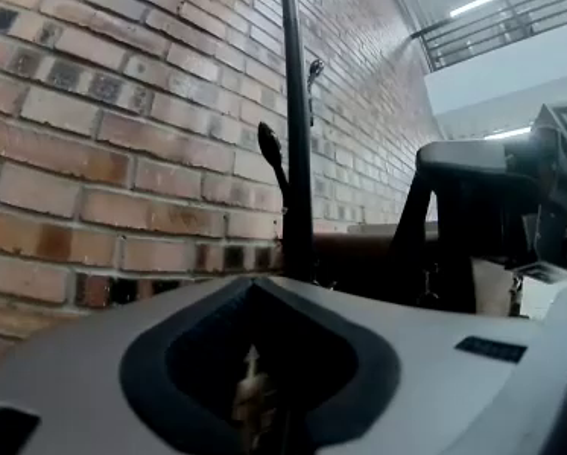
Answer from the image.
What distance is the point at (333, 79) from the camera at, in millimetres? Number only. 735
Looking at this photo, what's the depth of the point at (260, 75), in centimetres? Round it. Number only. 48
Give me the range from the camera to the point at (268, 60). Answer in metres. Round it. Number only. 0.50
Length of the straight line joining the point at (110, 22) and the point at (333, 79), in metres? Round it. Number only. 0.74
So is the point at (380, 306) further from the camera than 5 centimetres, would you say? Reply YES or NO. YES.
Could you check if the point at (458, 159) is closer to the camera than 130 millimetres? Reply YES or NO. NO.
